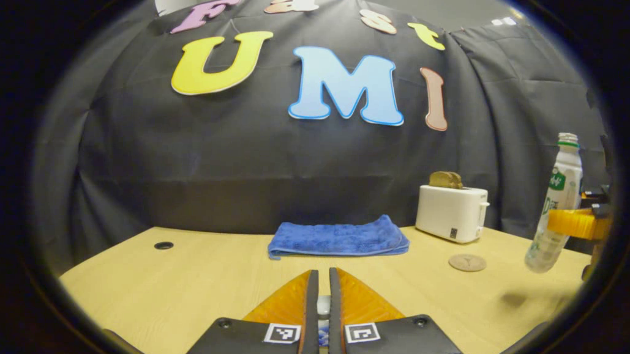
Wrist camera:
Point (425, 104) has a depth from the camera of 62.1 cm.
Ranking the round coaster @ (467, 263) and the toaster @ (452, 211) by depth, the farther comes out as the toaster.
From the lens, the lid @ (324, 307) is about 7.6 cm away.
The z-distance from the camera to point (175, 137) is 49.0 cm.
